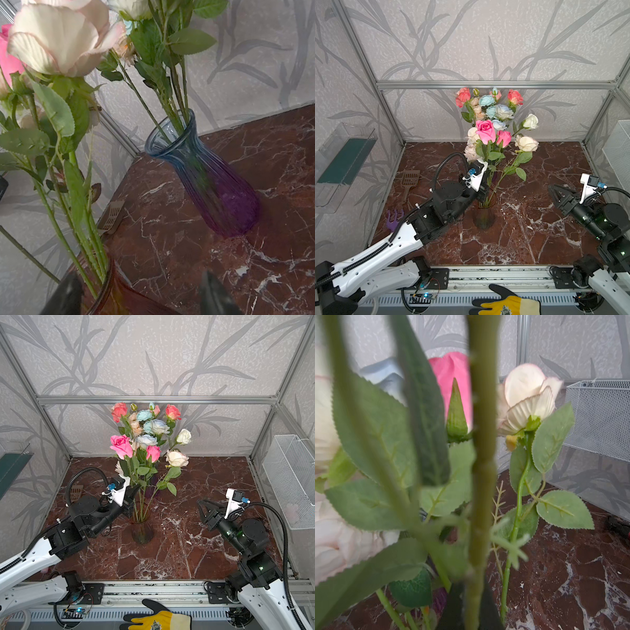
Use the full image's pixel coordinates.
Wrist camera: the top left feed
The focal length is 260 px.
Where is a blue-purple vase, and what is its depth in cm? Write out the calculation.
Position in the image: (208, 181)
Edge pixels: (161, 121), (251, 228)
Size in the image = √((251 − 161)² + (228 − 121)²) = 140 px
True size ≈ 23.6 cm
Depth = focal length × true size ÷ size in the image = 260 × 23.6 ÷ 140 = 43.8 cm
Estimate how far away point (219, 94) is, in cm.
73.0
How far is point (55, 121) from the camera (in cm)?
19.5
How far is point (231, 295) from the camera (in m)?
0.406
